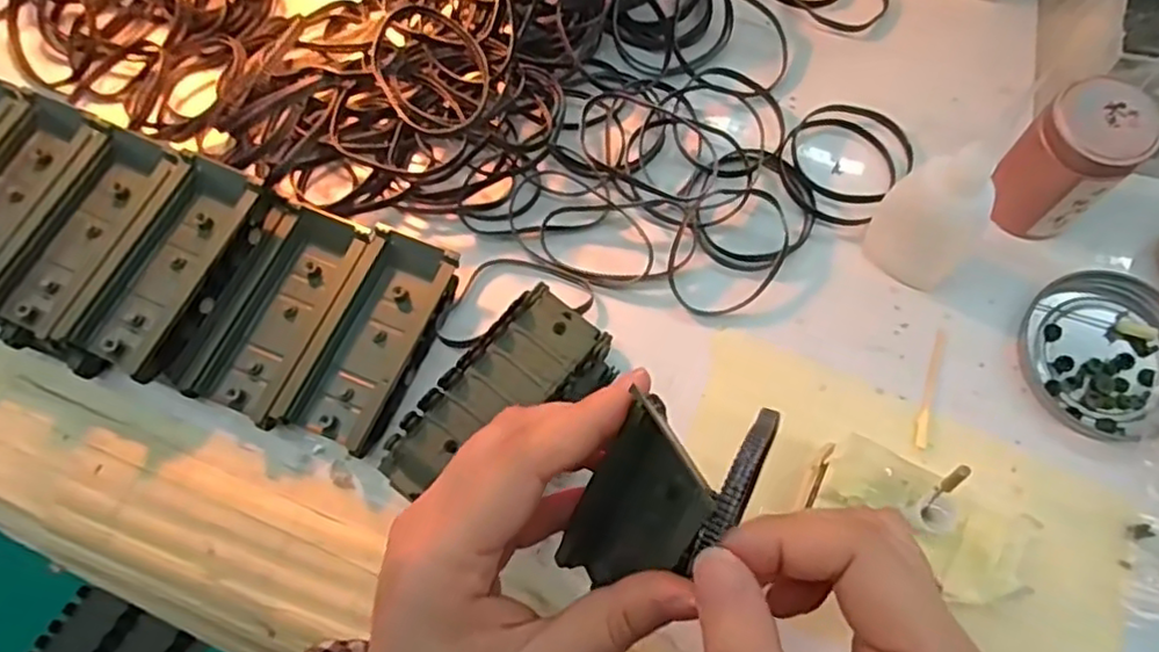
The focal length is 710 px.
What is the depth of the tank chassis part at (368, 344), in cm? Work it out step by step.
Endpoints: (423, 241), (318, 435)
Physical size ≈ 9.9 cm
Size in pixels = √((423 − 318)² + (435 − 241)²) = 221 px
Depth = focal length × physical size ÷ size in pixels = 710 × 9.9 ÷ 221 = 31.8 cm
